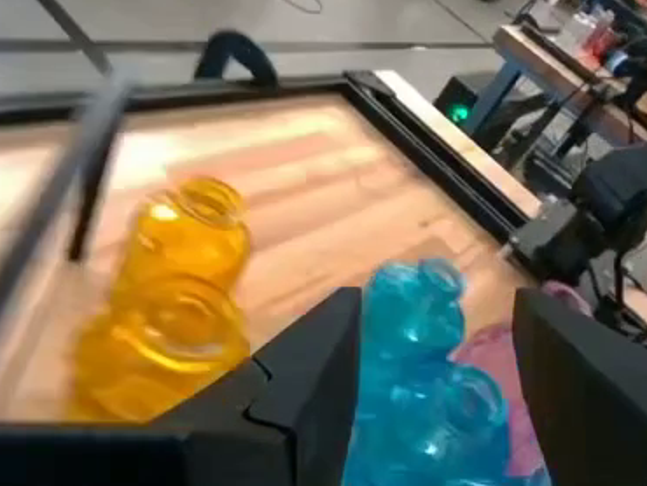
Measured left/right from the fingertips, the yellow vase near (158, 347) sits 9.7 centimeters left.
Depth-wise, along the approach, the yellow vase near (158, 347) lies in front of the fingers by 8.2 centimeters.
